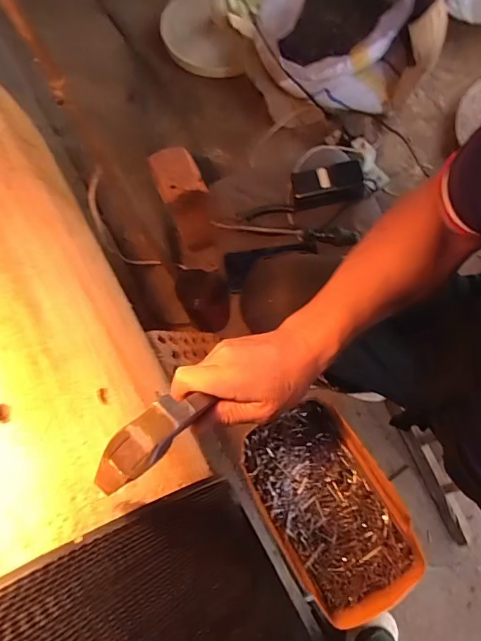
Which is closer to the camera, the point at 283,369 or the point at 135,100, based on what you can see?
the point at 283,369

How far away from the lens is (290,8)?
101.6 cm

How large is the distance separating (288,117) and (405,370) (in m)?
0.815

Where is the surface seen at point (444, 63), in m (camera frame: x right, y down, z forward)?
(0.504, -0.631, 1.015)

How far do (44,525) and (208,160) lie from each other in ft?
3.175

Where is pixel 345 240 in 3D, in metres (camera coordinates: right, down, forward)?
(0.188, -0.140, 0.743)

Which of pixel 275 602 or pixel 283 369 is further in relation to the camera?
pixel 275 602

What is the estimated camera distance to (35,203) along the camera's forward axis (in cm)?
49.7

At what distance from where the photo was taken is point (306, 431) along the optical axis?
0.486 meters

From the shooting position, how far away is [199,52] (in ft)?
3.809

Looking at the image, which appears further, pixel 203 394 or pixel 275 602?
pixel 275 602

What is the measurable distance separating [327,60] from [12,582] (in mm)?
1089

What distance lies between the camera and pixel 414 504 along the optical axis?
811 millimetres

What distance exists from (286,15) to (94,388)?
41.26 inches

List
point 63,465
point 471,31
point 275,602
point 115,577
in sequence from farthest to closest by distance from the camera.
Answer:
point 471,31 → point 275,602 → point 63,465 → point 115,577

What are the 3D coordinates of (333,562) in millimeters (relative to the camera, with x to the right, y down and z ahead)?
(97, 249, 431)

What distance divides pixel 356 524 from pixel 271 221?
52.2 centimetres

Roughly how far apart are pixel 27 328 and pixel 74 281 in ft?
0.369

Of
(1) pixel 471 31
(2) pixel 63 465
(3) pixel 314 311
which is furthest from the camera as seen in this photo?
(1) pixel 471 31

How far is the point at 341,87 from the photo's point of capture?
1.004 m

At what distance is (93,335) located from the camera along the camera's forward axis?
17.16 inches

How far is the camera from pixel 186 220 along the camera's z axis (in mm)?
904

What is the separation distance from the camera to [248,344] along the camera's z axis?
15.23 inches
